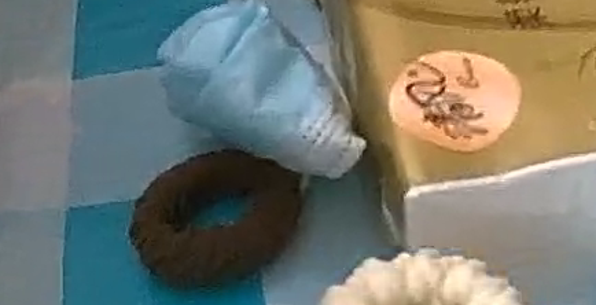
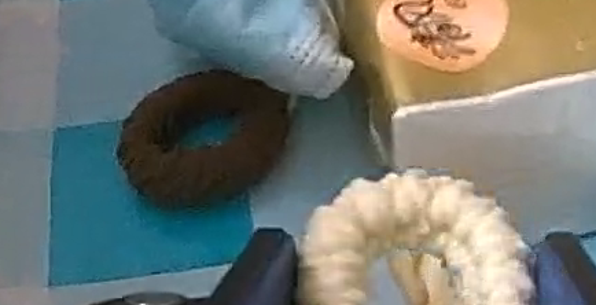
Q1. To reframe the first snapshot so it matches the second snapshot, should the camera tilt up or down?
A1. down

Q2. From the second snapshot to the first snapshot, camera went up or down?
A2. up

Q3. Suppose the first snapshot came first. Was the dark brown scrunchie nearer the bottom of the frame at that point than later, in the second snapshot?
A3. yes

